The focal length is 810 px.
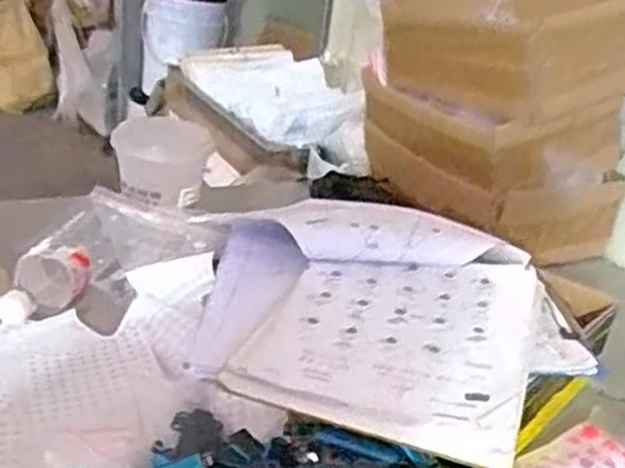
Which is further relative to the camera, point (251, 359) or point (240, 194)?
point (240, 194)

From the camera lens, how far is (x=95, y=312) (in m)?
0.906

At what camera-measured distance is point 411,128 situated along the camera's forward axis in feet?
3.877

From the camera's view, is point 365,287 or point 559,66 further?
point 559,66

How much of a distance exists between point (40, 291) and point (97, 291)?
6.6 centimetres

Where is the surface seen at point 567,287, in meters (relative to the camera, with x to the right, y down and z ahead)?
(0.273, 0.058, 0.868)

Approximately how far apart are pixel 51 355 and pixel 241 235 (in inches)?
9.00

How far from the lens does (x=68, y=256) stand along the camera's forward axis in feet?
2.950

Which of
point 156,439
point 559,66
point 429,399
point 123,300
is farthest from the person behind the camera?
point 559,66

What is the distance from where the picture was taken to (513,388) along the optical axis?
2.065 ft

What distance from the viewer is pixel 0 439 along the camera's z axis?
2.218 feet

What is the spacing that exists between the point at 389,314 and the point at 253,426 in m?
0.160

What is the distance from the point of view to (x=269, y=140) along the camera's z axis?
1574mm

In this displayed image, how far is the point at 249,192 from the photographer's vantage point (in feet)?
4.387

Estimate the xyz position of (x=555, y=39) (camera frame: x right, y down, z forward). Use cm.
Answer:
(28.8, -22.9, 98.8)

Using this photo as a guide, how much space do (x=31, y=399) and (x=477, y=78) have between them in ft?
2.189

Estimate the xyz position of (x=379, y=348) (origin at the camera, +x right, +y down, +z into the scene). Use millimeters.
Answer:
(56, 96, 671)

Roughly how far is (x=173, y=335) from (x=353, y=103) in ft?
2.768

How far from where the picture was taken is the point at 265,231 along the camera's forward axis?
0.843 metres

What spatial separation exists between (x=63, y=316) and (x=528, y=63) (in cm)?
62.0

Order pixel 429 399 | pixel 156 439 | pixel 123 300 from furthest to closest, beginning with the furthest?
pixel 123 300
pixel 156 439
pixel 429 399

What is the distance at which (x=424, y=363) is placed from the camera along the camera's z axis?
661 millimetres

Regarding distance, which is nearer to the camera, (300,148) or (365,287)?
(365,287)
